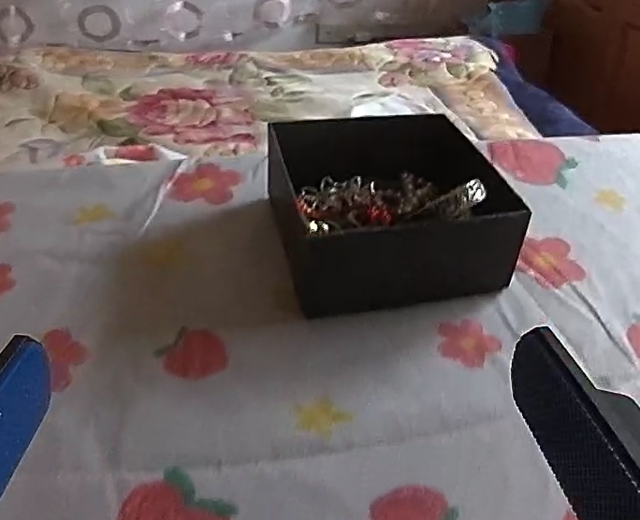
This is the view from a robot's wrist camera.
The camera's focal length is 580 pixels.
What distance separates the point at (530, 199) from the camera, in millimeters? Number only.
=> 418
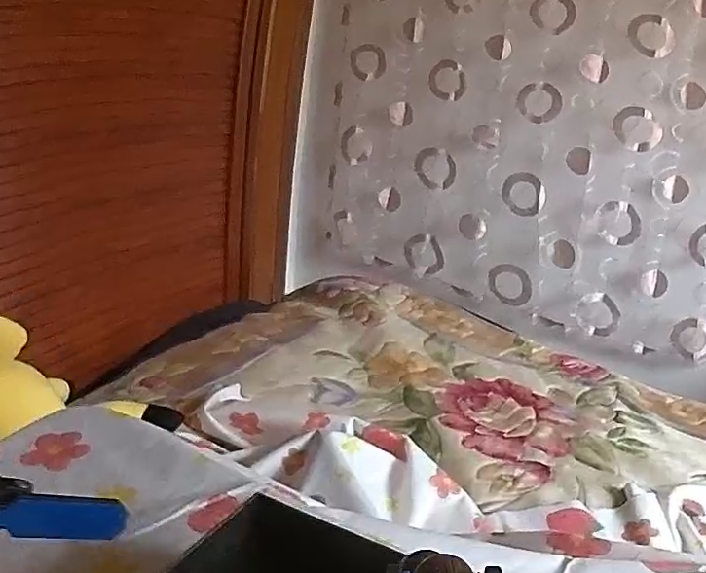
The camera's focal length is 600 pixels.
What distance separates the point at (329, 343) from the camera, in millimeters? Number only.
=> 1176
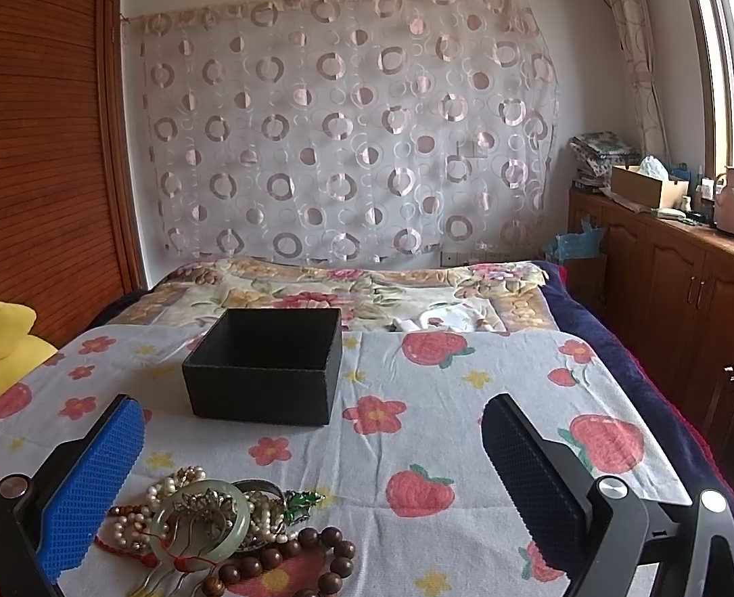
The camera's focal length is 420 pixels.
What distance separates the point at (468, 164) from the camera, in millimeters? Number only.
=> 2069
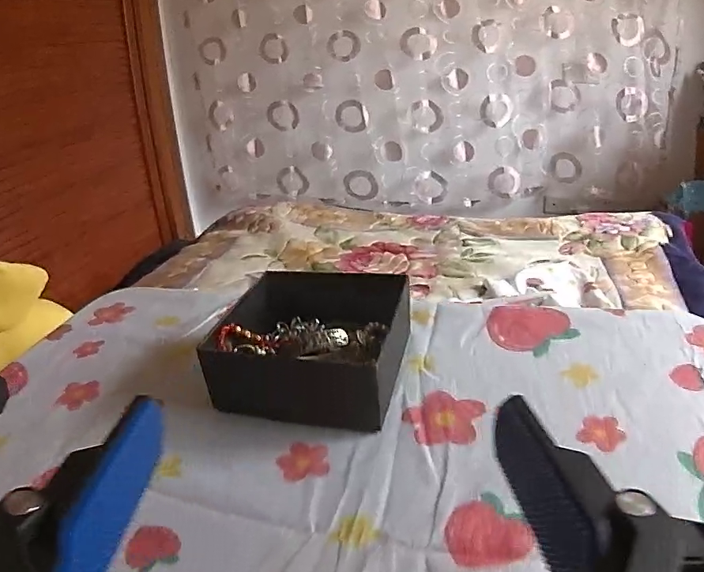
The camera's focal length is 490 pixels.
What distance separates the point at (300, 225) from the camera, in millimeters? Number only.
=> 1441
